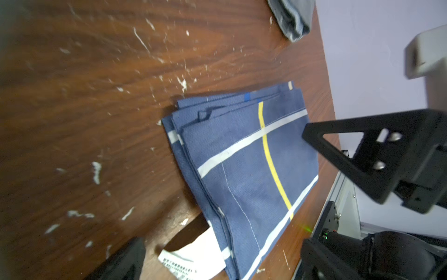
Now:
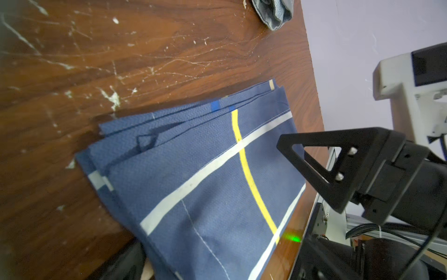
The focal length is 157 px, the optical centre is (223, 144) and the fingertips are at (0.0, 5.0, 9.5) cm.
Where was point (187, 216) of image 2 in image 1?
[224, 176]
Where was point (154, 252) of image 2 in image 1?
[204, 191]
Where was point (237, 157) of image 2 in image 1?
[260, 141]
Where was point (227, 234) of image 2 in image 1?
[251, 200]
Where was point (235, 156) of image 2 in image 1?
[259, 139]
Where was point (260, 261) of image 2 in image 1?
[276, 228]
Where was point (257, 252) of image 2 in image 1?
[274, 220]
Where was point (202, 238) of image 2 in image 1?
[233, 195]
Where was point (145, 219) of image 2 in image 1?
[200, 167]
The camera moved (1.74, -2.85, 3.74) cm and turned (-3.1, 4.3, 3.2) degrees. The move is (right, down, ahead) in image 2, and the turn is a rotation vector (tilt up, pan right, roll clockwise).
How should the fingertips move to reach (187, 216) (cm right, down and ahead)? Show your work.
Same point in image 1: (224, 176)
Lens distortion: small
Corrected for the turn = (224, 176) rotated by (3.1, -4.3, -3.2) degrees = (214, 168)
Disparity in y = 168 - 216 = -48 px
Pixels from centre = 168 - 144 = 24 px
Depth = (focal length * move down - pixels from centre * move ahead) / disparity = (157 * (-2.85) - 24 * 3.74) / (-48) = (-447.45 - 89.76) / (-48) = -537.21 / (-48) = 11.2 cm
Right of the camera: about -2.5 cm
Down from the camera: about 4.8 cm
From the fingertips = (right, down, depth) - fingertips = (-2.5, 4.8, 11.2) - (0.0, 5.0, 9.5) = (-2.5, -0.2, 1.7) cm
Between the fingers? no
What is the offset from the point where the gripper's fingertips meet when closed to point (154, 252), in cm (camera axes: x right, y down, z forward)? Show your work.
Same point in image 1: (204, 191)
Lens distortion: small
Corrected for the turn = (204, 191) rotated by (3.1, -4.3, -3.2) degrees = (195, 184)
Disparity in y = 184 - 252 = -68 px
Pixels from centre = 184 - 144 = 40 px
Depth = (focal length * move down - pixels from centre * move ahead) / disparity = (157 * (-2.85) - 40 * 3.74) / (-68) = (-447.45 - 149.6) / (-68) = -597.05 / (-68) = 8.8 cm
Right of the camera: about -3.8 cm
Down from the camera: about 5.7 cm
From the fingertips = (right, down, depth) - fingertips = (-3.8, 5.7, 8.8) - (0.0, 5.0, 9.5) = (-3.8, 0.7, -0.7) cm
Between the fingers? maybe
